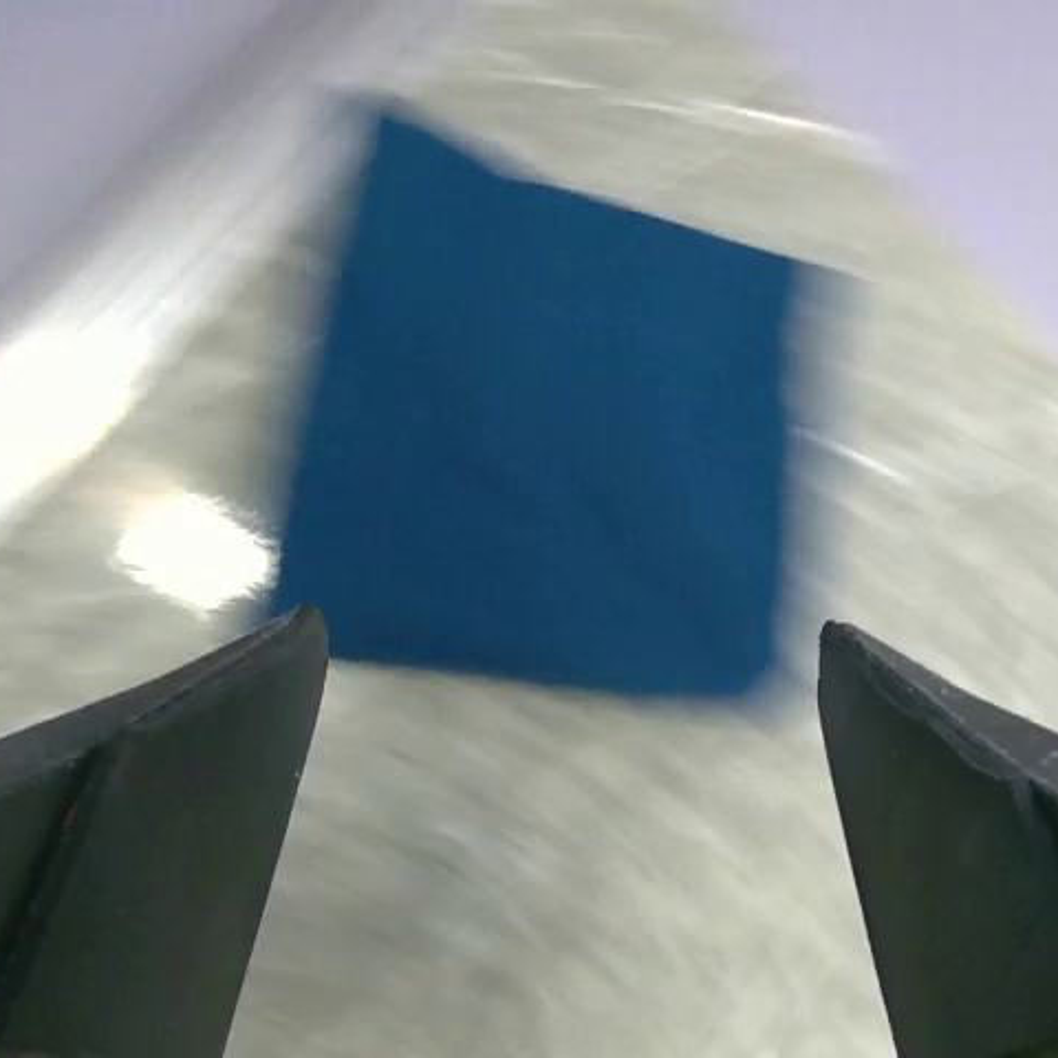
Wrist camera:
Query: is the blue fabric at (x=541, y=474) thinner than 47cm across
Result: yes
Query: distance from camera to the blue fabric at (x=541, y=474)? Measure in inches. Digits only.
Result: 15
